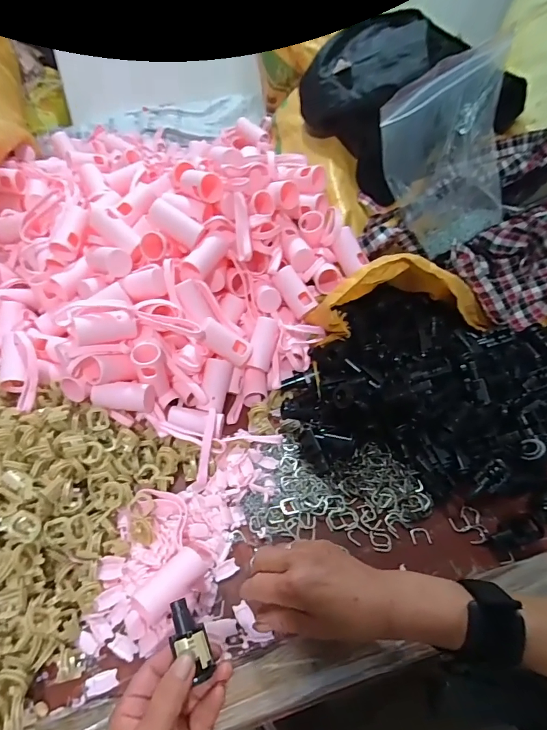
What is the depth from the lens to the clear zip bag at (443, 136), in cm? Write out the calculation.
Edge pixels: (443, 60), (436, 257)
Real span across the line of sight ≈ 25.0 cm
Apparent span = √((443 − 436)² + (257 − 60)²) = 197 px
Focal length ≈ 410 px
Depth = focal length × real span ÷ apparent span = 410 × 25.0 ÷ 197 = 52.0 cm
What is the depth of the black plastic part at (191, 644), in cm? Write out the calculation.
Edge pixels: (176, 600), (203, 683)
Real span across the line of sight ≈ 6.0 cm
Apparent span = √((203 − 176)² + (683 − 600)²) = 87 px
Depth = focal length × real span ÷ apparent span = 410 × 6.0 ÷ 87 = 28.3 cm
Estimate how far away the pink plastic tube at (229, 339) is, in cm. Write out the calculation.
Edge pixels: (201, 326), (248, 359)
Real span across the line of sight ≈ 6.6 cm
Apparent span = √((248 − 201)² + (359 − 326)²) = 57 px
Depth = focal length × real span ÷ apparent span = 410 × 6.6 ÷ 57 = 47.5 cm
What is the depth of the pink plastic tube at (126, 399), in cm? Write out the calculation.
Edge pixels: (90, 393), (155, 399)
Real span across the line of sight ≈ 7.1 cm
Apparent span = √((155 − 90)² + (399 − 393)²) = 65 px
Depth = focal length × real span ÷ apparent span = 410 × 7.1 ÷ 65 = 44.8 cm
